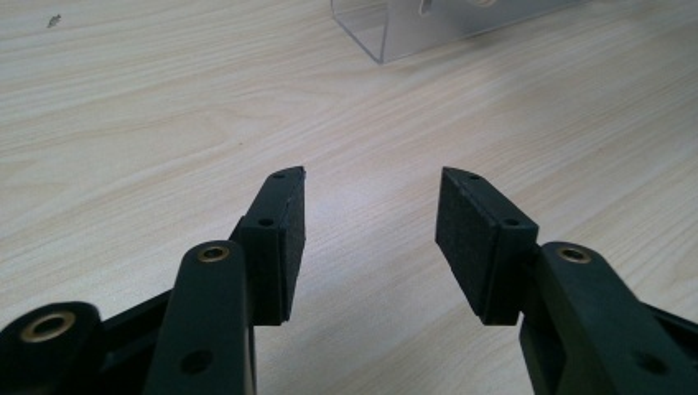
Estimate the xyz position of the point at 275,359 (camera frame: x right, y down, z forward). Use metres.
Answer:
(-0.025, 0.057, 0.123)

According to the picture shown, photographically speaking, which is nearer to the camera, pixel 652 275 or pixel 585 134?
pixel 652 275

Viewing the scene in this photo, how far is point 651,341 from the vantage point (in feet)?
0.168

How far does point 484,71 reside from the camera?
23.1 cm

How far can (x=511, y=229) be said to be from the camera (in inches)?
2.98

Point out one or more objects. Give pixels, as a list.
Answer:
- clear stand [395, 28]

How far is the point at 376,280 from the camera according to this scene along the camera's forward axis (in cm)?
14.3

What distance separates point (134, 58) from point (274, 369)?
19.8cm

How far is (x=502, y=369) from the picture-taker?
0.126 metres

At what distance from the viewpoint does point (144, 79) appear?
20.2 centimetres

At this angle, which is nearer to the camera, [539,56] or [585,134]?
[585,134]

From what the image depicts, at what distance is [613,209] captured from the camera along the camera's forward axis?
6.79 inches

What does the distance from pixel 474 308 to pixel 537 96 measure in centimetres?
18.3

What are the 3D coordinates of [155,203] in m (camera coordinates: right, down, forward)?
(-0.084, 0.003, 0.156)

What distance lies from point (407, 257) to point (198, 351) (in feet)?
0.357

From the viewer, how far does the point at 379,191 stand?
168 mm

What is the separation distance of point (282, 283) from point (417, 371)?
0.232 ft

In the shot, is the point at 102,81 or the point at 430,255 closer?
the point at 430,255
